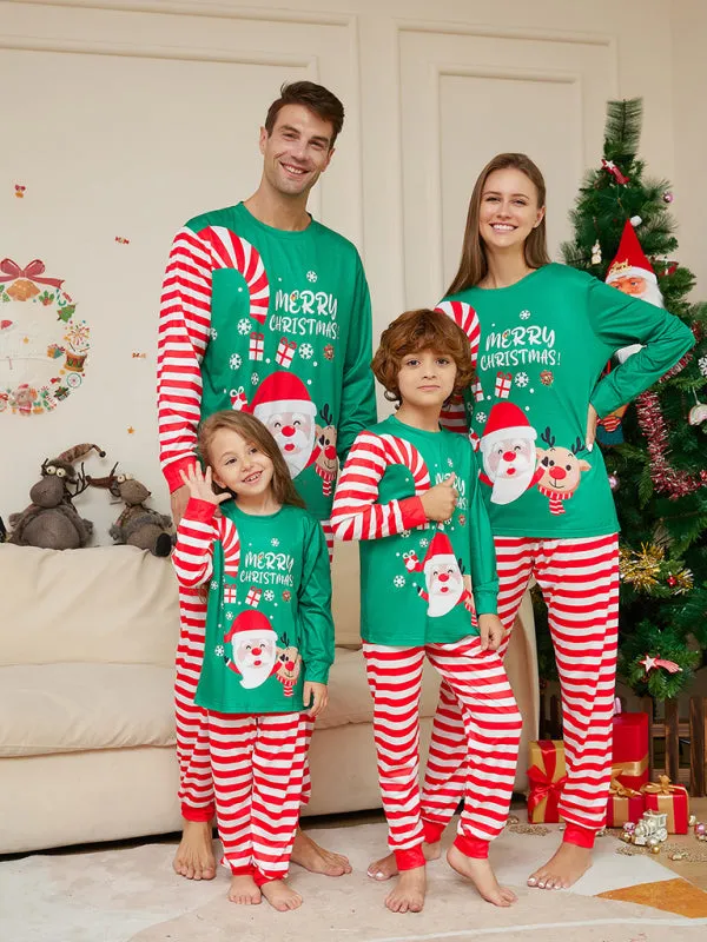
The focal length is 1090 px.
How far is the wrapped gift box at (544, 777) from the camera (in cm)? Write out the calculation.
Edge pixels: (546, 740), (546, 824)
Real span ≈ 20.4 cm
Span in pixels = 824 - 740 = 84 px
Distance from the camera = focal length × real span / span in pixels = 1090 × 20.4 / 84 = 264.7 cm
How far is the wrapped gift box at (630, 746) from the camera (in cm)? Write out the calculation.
Edge pixels: (630, 712), (630, 788)
Real span ≈ 18.8 cm
Span in pixels = 788 - 712 = 76 px
Distance from the camera = focal length × real span / span in pixels = 1090 × 18.8 / 76 = 269.6 cm
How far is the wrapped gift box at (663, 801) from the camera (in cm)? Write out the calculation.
Edge pixels: (667, 777), (667, 833)
Real span ≈ 13.2 cm
Span in pixels = 833 - 777 = 56 px
Distance from the camera = focal length × real span / span in pixels = 1090 × 13.2 / 56 = 256.9 cm
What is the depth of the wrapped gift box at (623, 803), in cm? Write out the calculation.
Edge pixels: (614, 778), (614, 828)
Real span ≈ 12.1 cm
Span in pixels = 828 - 778 = 50 px
Distance from the camera = focal length × real span / span in pixels = 1090 × 12.1 / 50 = 263.8 cm
